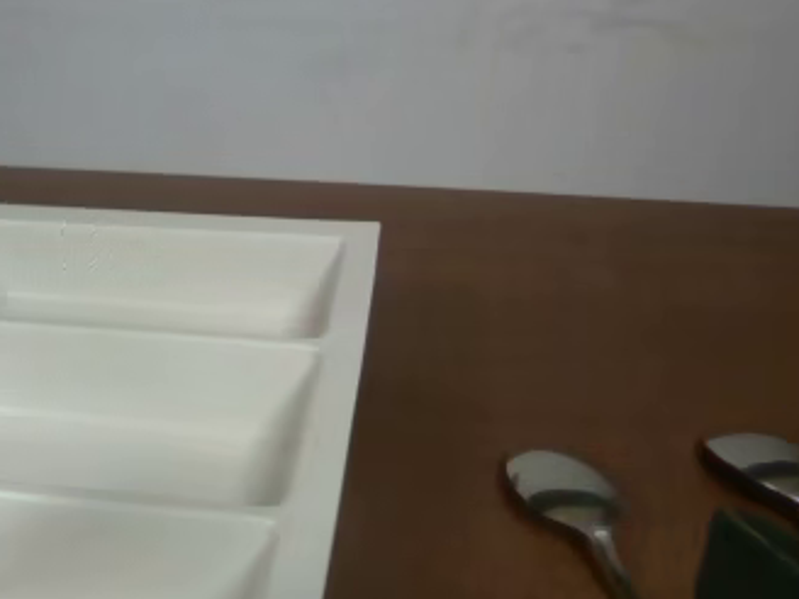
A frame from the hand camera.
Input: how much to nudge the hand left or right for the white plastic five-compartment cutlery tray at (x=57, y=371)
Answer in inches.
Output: Left: 4.8 in
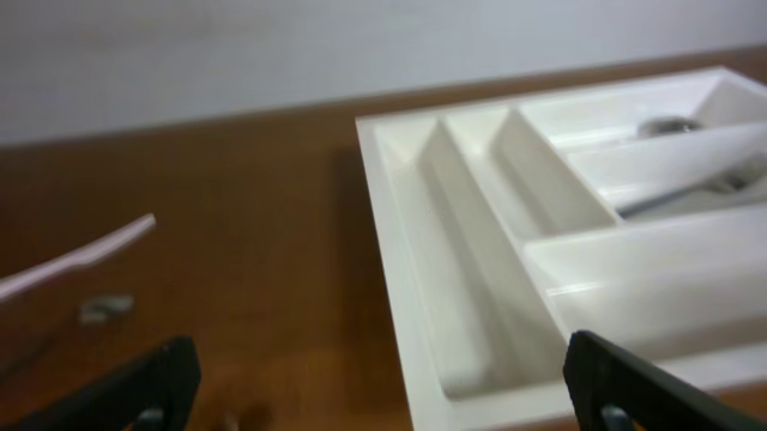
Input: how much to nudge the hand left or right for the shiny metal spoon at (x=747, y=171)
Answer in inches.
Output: Right: 13.6 in
